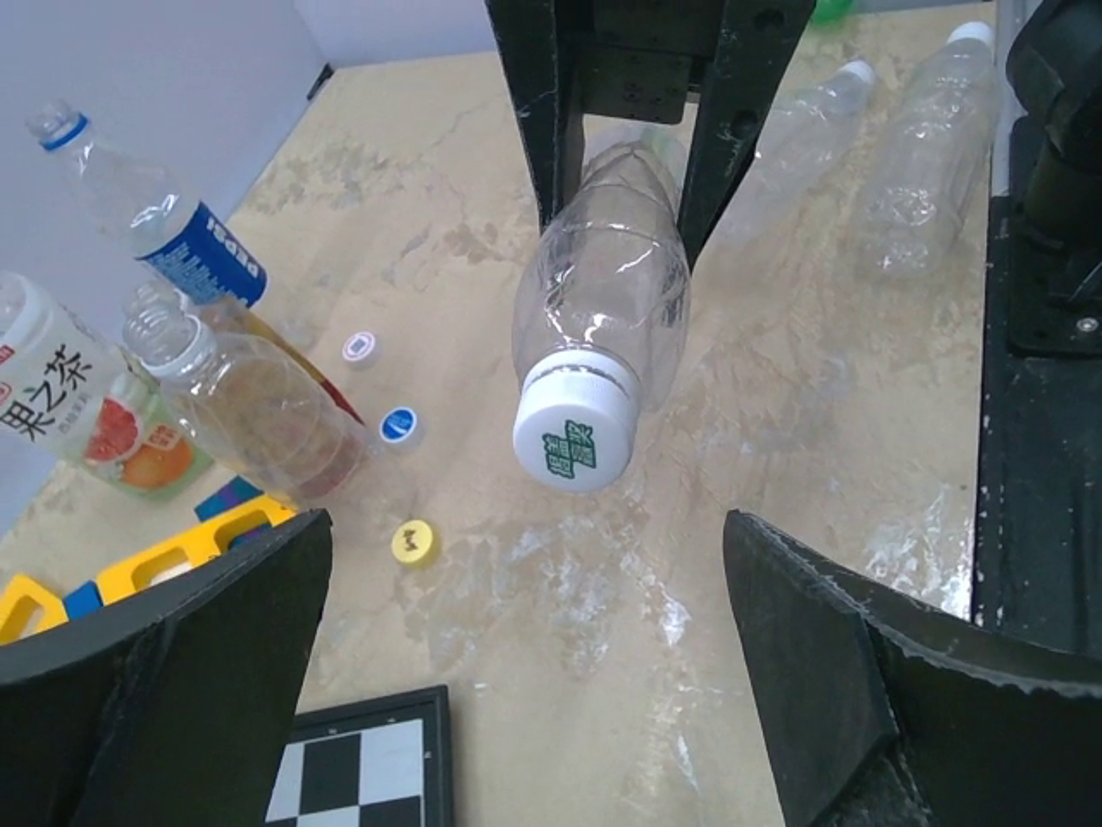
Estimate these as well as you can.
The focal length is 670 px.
Splitting the image with a vertical line between the bottle seen at <935, 142> and the white cap seen at <579, 405>, is the bottle seen at <935, 142> in the right or left part?
Answer:
right
To shrink the gap between the bottle seen at <935, 142> and the yellow cap seen at <415, 547>, which way in the picture should the bottle seen at <935, 142> be slid, right or left?
Answer:
left
Swinging the camera left or right would put the chessboard seen at <365, 765> farther from the centre of view. Which is it?
Answer:
right
